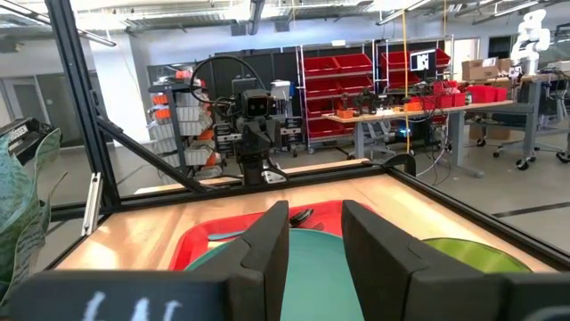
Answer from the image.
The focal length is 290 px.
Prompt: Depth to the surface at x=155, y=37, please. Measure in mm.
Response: Maybe 4914 millimetres.

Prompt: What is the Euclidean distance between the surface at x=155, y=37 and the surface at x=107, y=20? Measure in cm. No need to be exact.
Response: 72 centimetres

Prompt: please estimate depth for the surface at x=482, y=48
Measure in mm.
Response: Estimated at 4955 millimetres.

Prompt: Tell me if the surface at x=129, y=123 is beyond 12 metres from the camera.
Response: No.

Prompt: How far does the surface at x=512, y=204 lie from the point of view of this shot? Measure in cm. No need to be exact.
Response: Approximately 224 centimetres.

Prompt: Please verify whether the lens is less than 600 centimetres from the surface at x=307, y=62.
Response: Yes.

